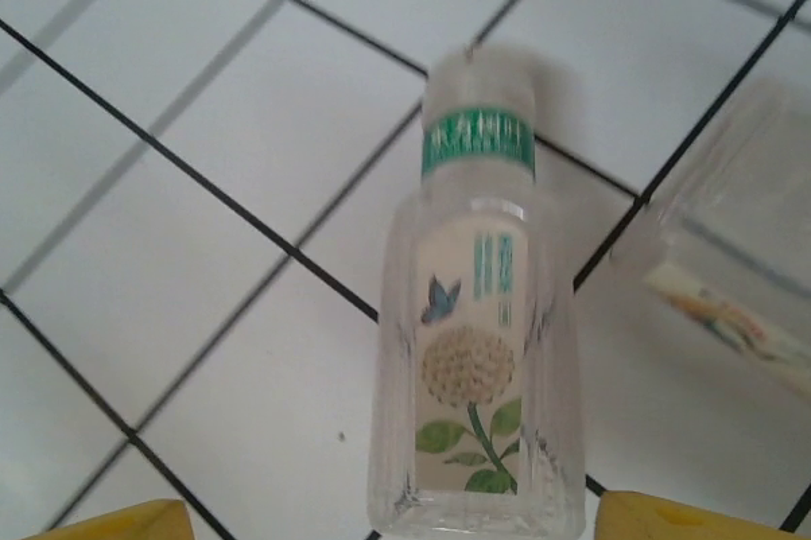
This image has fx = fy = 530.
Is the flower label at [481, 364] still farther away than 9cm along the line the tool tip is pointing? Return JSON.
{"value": false}
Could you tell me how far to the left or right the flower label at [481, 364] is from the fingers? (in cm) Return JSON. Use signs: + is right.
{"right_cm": 2.5}
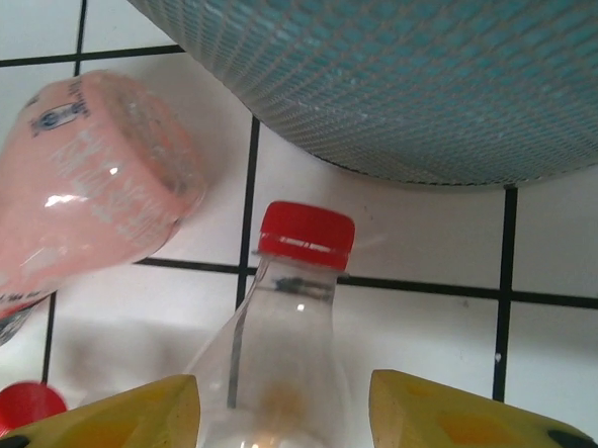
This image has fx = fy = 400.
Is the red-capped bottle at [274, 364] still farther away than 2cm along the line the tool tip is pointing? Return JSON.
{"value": true}
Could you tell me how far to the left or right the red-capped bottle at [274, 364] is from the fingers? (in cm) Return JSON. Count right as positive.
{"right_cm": -0.2}
